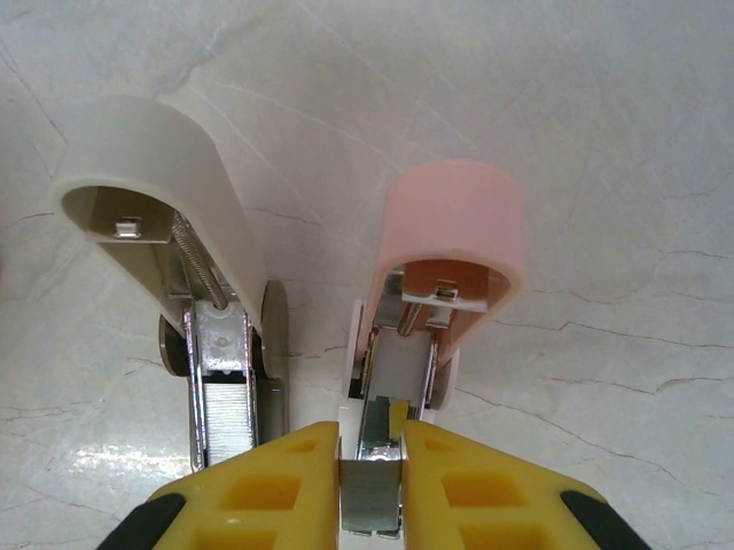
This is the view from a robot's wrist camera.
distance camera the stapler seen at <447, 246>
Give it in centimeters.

5.9

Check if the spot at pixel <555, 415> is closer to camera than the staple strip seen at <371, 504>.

No.

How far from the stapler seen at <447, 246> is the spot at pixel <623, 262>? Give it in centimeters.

9.6

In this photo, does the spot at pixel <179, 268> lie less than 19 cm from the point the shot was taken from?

Yes.

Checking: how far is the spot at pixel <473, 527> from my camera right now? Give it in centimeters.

5.7

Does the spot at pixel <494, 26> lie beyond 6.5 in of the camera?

No.

